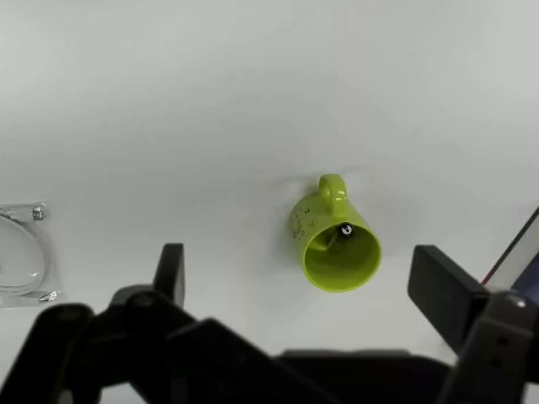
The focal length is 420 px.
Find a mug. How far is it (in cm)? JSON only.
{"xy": [332, 264], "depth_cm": 50.2}
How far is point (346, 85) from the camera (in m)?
0.47
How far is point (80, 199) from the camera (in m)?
0.53
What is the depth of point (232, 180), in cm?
51.4
